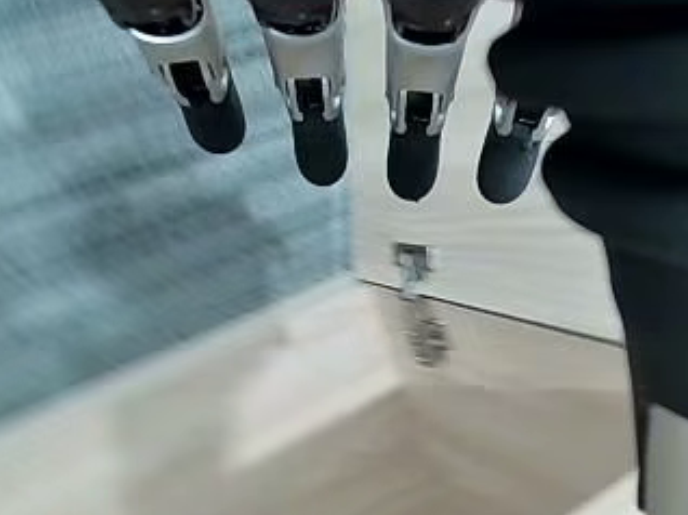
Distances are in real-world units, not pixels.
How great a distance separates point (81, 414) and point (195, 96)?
407 millimetres

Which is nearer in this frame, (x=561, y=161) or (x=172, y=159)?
(x=561, y=161)

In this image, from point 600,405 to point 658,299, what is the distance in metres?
0.356

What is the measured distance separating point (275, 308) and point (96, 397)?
0.158m

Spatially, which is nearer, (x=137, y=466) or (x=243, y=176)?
(x=137, y=466)

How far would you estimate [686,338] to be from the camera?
0.211 feet

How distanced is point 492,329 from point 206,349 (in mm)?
230

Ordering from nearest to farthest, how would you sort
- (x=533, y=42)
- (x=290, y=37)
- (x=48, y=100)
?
(x=533, y=42), (x=290, y=37), (x=48, y=100)

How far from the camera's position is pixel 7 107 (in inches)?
21.52

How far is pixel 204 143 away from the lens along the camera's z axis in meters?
0.188

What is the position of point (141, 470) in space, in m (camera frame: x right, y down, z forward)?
(-0.160, 0.169, 0.521)

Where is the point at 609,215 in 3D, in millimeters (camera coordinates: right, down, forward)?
(25, -4, 64)

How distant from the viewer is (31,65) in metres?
0.551

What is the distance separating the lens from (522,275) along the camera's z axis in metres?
0.423

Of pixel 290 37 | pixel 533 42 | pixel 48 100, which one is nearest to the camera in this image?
pixel 533 42

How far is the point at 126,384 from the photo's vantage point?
517 mm

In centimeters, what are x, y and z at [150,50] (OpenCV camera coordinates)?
(-4.0, -4.2, 15.1)

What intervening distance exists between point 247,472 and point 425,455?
6.60 inches

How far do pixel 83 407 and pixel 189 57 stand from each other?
420mm

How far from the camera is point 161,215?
1.952ft

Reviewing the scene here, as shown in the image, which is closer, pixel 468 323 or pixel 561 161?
pixel 561 161

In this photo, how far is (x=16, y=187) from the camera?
1.808 ft

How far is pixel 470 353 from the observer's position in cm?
49.5
